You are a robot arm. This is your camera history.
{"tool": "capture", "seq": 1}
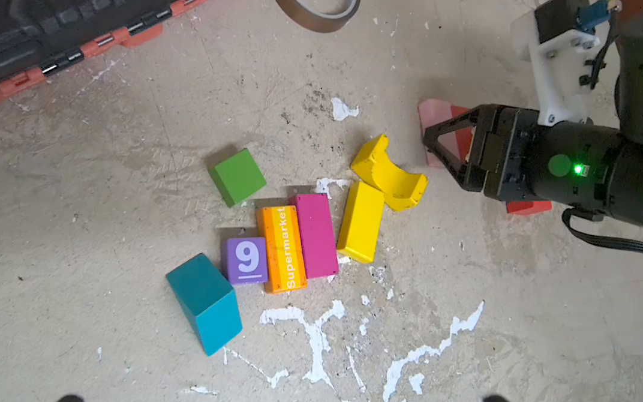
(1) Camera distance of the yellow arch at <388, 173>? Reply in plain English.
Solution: The distance from the camera to the yellow arch at <388, 173> comes out to 14.3 inches.
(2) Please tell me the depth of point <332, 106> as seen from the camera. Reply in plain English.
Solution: The estimated depth of point <332, 106> from the camera is 14.3 inches.
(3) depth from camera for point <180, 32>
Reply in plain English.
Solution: Along the camera's viewing axis, point <180, 32> is 11.9 inches out.
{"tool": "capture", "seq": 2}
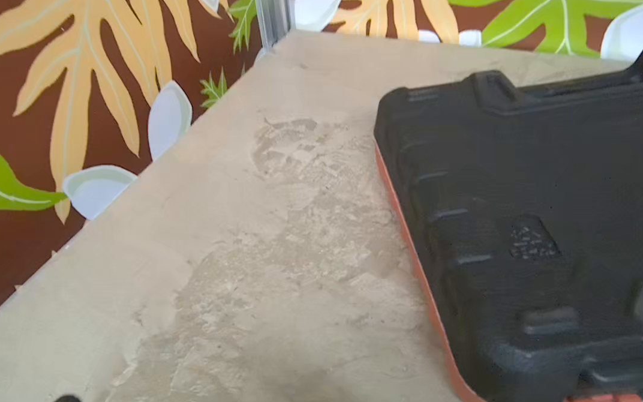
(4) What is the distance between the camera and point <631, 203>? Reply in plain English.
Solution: The distance between the lens and point <631, 203> is 7.7 inches.
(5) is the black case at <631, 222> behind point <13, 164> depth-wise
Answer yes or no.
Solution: no
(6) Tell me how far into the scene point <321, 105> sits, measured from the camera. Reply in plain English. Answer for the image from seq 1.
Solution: The camera is separated from point <321, 105> by 14.1 inches.
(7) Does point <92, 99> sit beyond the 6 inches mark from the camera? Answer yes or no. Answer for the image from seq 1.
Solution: yes
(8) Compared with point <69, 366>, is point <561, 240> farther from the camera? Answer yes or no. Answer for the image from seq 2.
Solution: no
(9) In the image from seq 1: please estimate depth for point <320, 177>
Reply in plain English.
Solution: Point <320, 177> appears at a camera distance of 13.4 inches.
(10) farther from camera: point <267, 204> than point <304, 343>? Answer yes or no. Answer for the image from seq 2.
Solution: yes
